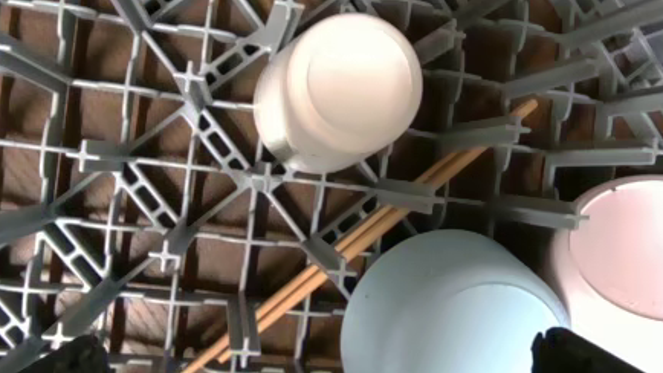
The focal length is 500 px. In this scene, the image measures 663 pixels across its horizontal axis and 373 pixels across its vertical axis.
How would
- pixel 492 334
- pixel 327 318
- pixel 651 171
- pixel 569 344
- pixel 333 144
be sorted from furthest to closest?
pixel 651 171 > pixel 327 318 > pixel 492 334 > pixel 333 144 > pixel 569 344

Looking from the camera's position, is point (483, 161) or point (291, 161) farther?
point (483, 161)

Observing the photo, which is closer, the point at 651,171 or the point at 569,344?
the point at 569,344

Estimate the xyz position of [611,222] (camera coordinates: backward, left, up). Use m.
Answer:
(-0.264, -0.147, -0.019)

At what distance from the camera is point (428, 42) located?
0.858ft

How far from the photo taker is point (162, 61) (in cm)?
27.4

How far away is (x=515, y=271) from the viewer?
24.2 centimetres

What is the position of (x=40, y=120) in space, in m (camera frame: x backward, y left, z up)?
(-0.273, 0.165, 0.038)

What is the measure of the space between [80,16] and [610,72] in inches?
13.05

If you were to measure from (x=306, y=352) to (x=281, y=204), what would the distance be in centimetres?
9.3

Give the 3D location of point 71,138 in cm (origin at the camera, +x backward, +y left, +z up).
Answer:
(-27.7, 14.9, 2.7)

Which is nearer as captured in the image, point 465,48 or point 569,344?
point 569,344

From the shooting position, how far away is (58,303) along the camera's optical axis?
273 mm

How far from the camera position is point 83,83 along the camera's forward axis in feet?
0.879

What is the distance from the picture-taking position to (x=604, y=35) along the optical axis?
297 mm

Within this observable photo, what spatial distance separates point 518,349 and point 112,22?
0.891 ft

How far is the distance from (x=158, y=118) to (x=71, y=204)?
0.225 ft

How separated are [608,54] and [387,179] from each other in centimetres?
17.8

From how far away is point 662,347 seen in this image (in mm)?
232

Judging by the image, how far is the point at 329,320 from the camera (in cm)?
30.7

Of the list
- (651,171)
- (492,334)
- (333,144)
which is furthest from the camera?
(651,171)

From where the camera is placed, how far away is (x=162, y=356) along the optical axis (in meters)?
0.283

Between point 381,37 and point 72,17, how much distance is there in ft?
0.582
